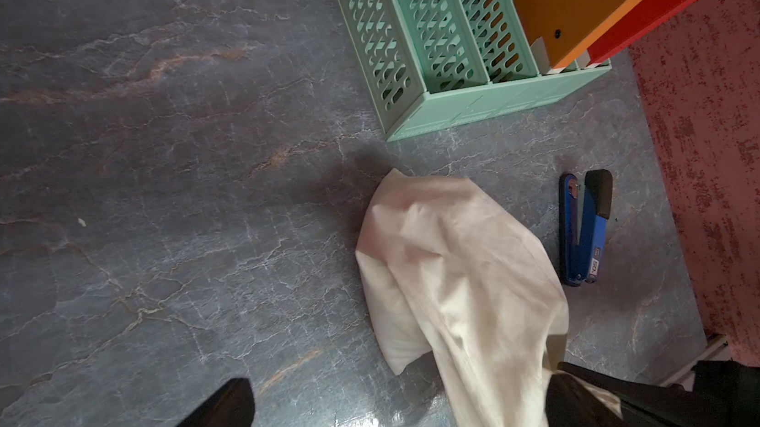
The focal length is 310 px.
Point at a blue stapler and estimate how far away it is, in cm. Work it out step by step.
Pixel: (581, 238)
Edges: (586, 175), (586, 282)
Apparent span = 282 - 175 = 107 px
Physical span ≈ 14.1 cm
Distance = focal length × physical span / apparent span = 310 × 14.1 / 107 = 40.9 cm
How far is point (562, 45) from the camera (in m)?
0.327
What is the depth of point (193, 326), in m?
0.237
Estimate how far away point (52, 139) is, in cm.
22.1
